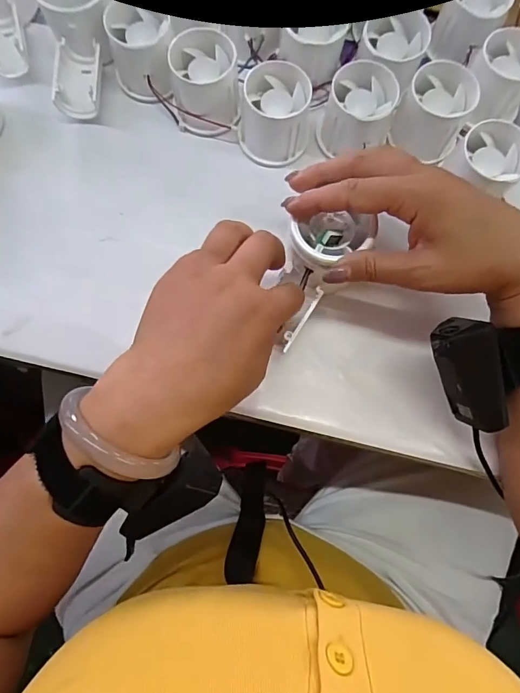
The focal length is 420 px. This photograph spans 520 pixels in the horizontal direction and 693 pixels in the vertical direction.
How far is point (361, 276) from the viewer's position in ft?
0.865

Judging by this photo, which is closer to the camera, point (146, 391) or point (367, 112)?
point (146, 391)

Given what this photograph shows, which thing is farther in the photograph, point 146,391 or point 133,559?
point 133,559

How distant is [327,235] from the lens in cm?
27.5

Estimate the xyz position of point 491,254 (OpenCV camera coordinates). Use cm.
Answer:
(12.8, -5.1, 23.3)

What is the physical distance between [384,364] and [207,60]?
27.3cm

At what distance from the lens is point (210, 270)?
23.6 cm

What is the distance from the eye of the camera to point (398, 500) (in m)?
0.430

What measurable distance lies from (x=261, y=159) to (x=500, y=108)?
0.197m

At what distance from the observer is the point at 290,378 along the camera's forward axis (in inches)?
12.51

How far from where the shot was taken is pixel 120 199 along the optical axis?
13.52 inches

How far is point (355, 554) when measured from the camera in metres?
0.416

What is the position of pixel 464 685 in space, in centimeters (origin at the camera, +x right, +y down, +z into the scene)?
(9.2, 15.3, 19.0)

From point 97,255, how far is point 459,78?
0.312 meters

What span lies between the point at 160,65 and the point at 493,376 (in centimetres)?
33.7

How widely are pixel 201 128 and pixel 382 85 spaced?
0.149 metres

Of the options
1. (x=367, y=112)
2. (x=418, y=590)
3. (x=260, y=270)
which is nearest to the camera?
(x=260, y=270)

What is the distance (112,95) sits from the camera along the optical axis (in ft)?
1.191

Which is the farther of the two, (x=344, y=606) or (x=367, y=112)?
(x=367, y=112)

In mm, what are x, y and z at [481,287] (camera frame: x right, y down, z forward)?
(127, -34, 242)

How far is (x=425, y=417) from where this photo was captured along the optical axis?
1.021ft

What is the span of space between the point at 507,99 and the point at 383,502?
1.243 ft

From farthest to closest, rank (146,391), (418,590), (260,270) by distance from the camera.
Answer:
(418,590)
(260,270)
(146,391)
